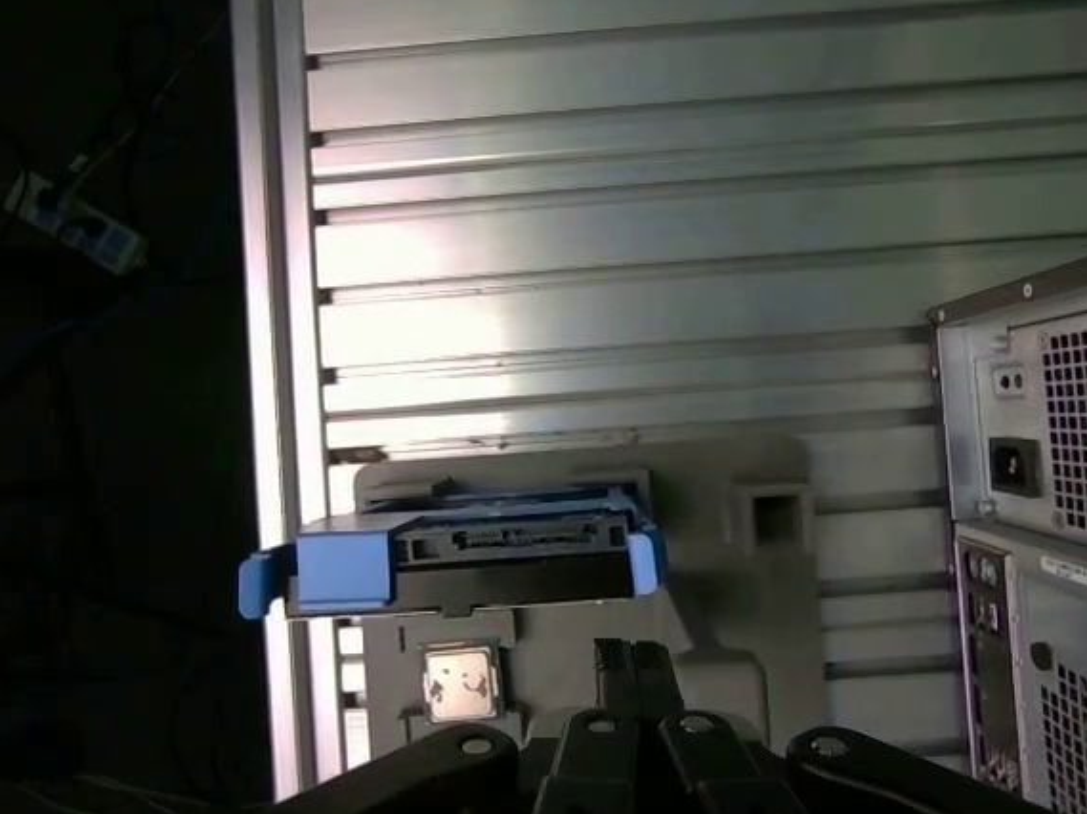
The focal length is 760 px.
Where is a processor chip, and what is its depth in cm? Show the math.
Location: (459, 673)
Endpoints: (423, 684), (497, 684)
Size in pixels = 497 - 423 = 74 px
Physical size ≈ 3.5 cm
Distance = focal length · physical size / size in pixels = 760 · 3.5 / 74 = 35.9 cm
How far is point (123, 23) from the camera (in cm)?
124.3
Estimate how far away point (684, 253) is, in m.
0.37
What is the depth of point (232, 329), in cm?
122.0
